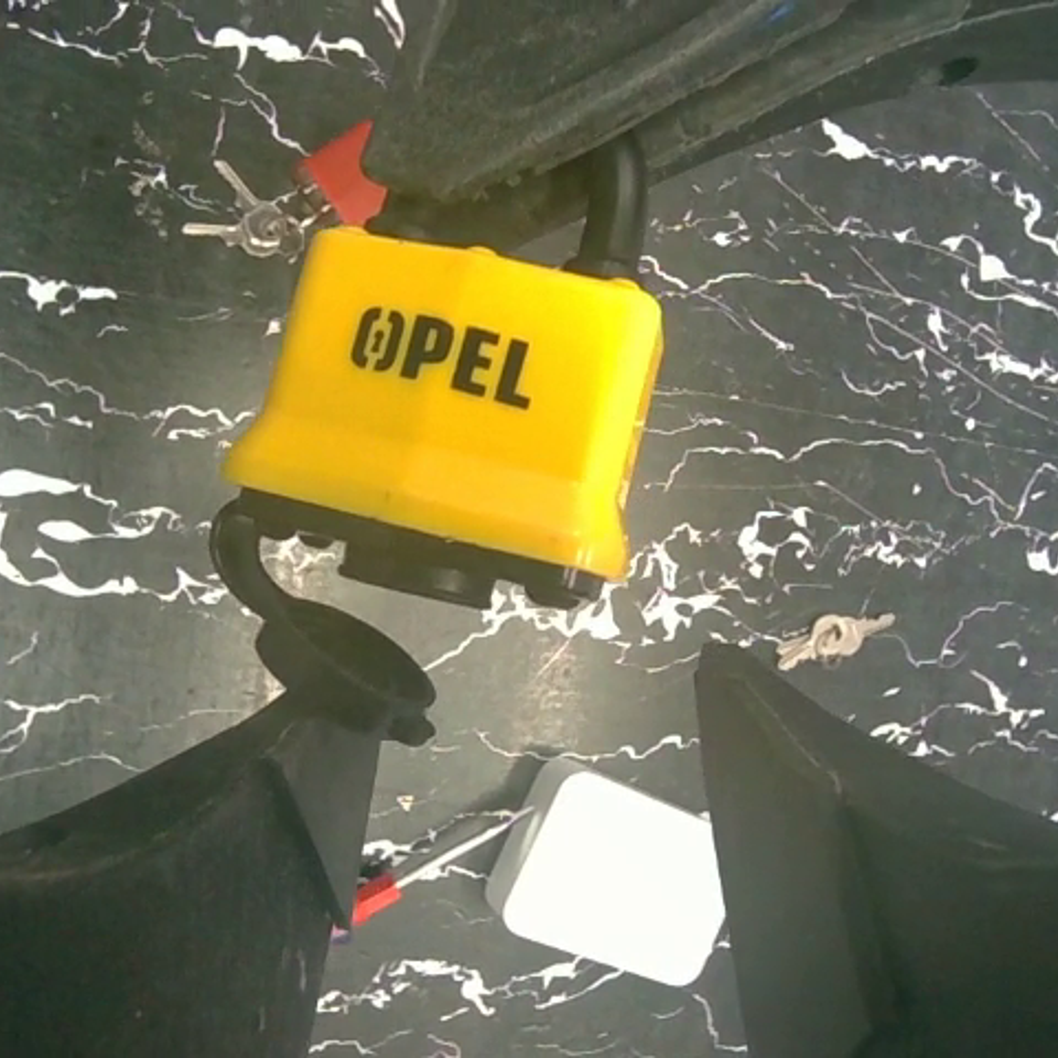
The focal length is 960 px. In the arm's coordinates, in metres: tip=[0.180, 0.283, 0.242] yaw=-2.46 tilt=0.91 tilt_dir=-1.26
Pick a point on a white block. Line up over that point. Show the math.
White block: pixel (607, 876)
Where the gripper would land: (292, 570)
Gap right in the image ≈ 0.125 m
Gap up in the image ≈ -0.131 m
Image right, in the arm's axes = (cos(yaw), sin(yaw)) = (cos(-2.46), sin(-2.46)) = (-0.777, -0.630)
Image up, in the arm's axes = (-sin(yaw), cos(yaw)) = (0.630, -0.777)
Move = gap right · image right + gap up · image up = 0.125 · (-0.777, -0.630) + (-0.131) · (0.630, -0.777) = (-0.180, 0.023) m
New position = tip + move = (0.180, 0.283) + (-0.180, 0.023) = (0.000, 0.306) m
Distance to move = √((-0.180)² + 0.023²) = 0.181 m
Already lined up (within 0.02 m)? 0.181 ≥ 0.02, so no
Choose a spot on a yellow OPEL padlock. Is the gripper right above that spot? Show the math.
Yellow OPEL padlock: pixel (437, 446)
Where the gripper would land: (292, 570)
Gap right in the image ≈ -0.027 m (as if seen from straight overhead; perspective puts the point's pixel right of the landing spot)
Gap up in the image ≈ 0.031 m
Image right, in the arm's axes = (cos(yaw), sin(yaw)) = (cos(-2.46), sin(-2.46)) = (-0.777, -0.630)
Image up, in the arm's axes = (-sin(yaw), cos(yaw)) = (0.630, -0.777)
Move = gap right · image right + gap up · image up = -0.027 · (-0.777, -0.630) + 0.031 · (0.630, -0.777) = (0.041, -0.007) m
New position = tip + move = (0.180, 0.283) + (0.041, -0.007) = (0.221, 0.276) m
Distance to move = √(0.041² + (-0.007)²) = 0.042 m
Lined up (within 0.02 m)? 0.042 ≥ 0.02, so no
